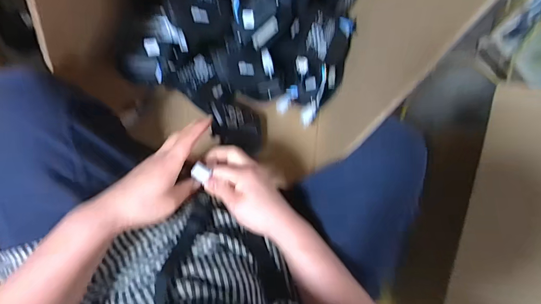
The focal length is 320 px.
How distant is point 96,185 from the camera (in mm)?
385

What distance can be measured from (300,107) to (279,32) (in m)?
0.15

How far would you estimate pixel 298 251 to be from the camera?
358 mm

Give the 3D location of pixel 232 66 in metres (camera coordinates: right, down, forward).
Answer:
(-0.076, -0.169, 0.627)

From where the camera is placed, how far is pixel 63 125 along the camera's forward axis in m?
0.37

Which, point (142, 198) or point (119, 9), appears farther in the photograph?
point (119, 9)

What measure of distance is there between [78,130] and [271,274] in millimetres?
295

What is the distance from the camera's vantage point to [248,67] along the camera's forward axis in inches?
24.35

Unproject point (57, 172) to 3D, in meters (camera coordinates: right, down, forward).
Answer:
(-0.242, 0.023, 0.360)

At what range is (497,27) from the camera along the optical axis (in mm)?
852

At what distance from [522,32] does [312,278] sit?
0.84 m

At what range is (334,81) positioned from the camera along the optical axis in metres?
0.63

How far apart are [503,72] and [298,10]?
60.1 cm

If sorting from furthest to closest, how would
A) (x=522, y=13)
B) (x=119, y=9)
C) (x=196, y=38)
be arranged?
(x=522, y=13)
(x=196, y=38)
(x=119, y=9)

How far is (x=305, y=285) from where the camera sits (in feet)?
1.18

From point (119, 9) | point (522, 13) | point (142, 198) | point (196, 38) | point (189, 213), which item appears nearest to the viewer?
point (142, 198)

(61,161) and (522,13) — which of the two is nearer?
(61,161)

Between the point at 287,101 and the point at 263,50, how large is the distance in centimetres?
11.4

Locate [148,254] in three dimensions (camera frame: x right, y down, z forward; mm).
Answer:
(-155, 130, 402)

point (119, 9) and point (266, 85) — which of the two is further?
point (266, 85)

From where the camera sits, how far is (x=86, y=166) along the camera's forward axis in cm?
37.9

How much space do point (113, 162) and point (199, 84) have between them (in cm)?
23.2

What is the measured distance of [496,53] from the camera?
0.85 metres
